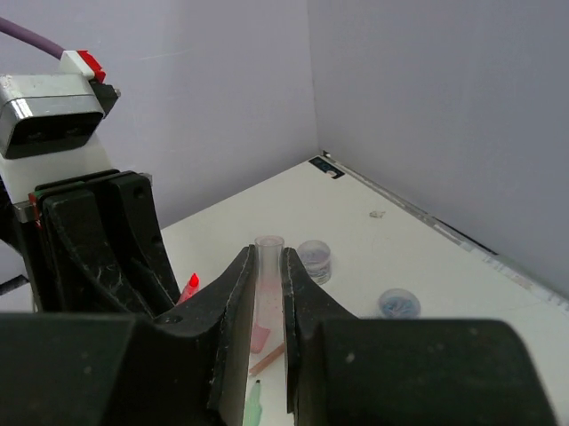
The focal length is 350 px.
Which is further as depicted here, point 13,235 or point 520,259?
point 520,259

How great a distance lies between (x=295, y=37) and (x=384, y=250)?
0.494 m

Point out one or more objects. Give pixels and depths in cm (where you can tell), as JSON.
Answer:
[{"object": "thin stick", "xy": [267, 359], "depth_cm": 50.8}, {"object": "green pen", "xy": [256, 404], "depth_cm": 46.1}, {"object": "clear pinkish cap", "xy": [268, 266]}]

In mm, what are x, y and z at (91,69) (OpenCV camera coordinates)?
(-107, -82, 189)

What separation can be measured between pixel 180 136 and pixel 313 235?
1.137 feet

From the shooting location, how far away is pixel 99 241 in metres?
0.189

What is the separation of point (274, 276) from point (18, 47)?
0.620 metres

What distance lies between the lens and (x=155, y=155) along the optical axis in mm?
721

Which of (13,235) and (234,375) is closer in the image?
(234,375)

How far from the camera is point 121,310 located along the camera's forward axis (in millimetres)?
188

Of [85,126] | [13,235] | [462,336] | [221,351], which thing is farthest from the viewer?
[13,235]

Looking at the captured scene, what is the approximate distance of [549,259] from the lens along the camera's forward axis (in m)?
0.537

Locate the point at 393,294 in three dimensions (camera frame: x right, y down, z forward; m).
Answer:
(0.159, 0.112, 0.509)

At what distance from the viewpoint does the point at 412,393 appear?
0.098ft

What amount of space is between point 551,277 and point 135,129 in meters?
0.773

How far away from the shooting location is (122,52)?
597 mm

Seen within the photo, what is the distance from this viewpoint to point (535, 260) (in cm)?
56.0

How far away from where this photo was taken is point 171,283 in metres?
0.212
